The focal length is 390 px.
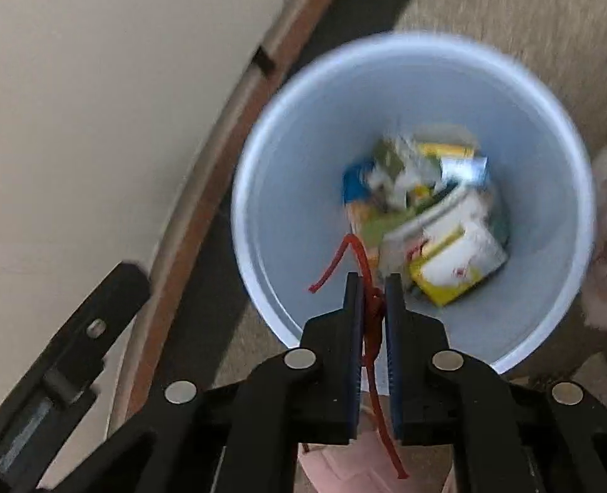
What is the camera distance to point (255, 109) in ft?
1.820

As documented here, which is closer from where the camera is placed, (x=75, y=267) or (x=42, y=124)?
(x=42, y=124)

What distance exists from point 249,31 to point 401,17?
0.742 feet

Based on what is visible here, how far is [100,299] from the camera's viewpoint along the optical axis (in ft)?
0.455

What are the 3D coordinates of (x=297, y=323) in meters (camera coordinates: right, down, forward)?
(-0.006, 0.064, 0.314)

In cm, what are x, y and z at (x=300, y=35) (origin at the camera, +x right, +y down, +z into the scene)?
(-1.4, -31.6, 52.5)

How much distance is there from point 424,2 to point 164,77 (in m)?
0.382

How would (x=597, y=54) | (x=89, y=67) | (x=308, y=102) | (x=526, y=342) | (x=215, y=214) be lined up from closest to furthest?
(x=526, y=342) < (x=308, y=102) < (x=89, y=67) < (x=597, y=54) < (x=215, y=214)

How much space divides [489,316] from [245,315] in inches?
15.13

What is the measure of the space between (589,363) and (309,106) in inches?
18.22

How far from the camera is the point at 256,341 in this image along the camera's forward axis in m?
0.596

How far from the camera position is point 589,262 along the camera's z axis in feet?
0.688

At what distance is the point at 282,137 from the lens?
0.276m

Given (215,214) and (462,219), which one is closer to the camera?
(462,219)

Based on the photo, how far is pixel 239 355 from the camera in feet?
2.004

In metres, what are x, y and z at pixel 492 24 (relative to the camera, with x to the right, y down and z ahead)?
(0.259, -0.311, 0.429)

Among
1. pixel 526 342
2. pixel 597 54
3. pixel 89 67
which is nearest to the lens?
pixel 526 342

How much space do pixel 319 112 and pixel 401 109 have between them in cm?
8.5

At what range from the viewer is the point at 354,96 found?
11.04 inches

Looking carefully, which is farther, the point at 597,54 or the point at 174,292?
the point at 174,292

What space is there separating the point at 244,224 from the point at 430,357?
0.722 ft

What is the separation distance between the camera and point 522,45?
0.417 meters

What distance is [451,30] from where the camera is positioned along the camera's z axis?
0.453 meters
